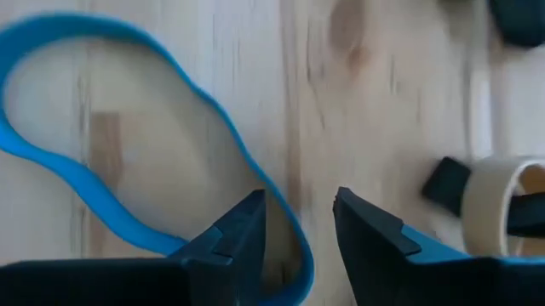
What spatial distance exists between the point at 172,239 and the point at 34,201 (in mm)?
59

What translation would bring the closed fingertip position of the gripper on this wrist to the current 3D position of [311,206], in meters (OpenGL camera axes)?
(0.004, -0.004, -0.009)

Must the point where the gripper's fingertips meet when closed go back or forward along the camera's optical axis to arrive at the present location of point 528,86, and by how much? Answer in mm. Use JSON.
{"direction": "forward", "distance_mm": 18}

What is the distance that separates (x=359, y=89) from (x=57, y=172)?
12.5 centimetres

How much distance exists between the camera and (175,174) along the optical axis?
0.379 ft

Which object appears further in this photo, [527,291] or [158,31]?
[158,31]

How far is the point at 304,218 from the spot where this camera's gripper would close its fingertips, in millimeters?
13

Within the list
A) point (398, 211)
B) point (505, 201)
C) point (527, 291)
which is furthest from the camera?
point (398, 211)

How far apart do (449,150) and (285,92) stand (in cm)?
7.8

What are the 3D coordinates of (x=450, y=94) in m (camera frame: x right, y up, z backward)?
(0.078, 0.027, -0.125)

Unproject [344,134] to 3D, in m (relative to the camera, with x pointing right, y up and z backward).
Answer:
(0.029, 0.008, -0.121)

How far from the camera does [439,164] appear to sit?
0.120 m

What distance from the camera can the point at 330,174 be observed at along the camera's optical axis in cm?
11.9

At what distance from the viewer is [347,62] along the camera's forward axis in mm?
122

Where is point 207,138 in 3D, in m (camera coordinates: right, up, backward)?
(-0.030, 0.006, -0.117)

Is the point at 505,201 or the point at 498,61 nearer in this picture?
the point at 505,201

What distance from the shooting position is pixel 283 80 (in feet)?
0.395

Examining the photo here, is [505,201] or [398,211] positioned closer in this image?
[505,201]

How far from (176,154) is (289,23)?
75 mm

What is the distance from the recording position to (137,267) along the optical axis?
3.4 cm

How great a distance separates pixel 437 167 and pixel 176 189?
0.112 meters

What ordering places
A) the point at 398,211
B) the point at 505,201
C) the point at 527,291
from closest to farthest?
1. the point at 527,291
2. the point at 505,201
3. the point at 398,211

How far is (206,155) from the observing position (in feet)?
0.383

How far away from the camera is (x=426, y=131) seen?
0.403 ft

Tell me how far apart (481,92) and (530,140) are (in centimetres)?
3.2

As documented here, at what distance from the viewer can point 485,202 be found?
10.4 centimetres

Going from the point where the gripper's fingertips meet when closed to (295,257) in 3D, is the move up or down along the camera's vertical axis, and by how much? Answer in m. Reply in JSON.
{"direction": "down", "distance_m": 0.025}
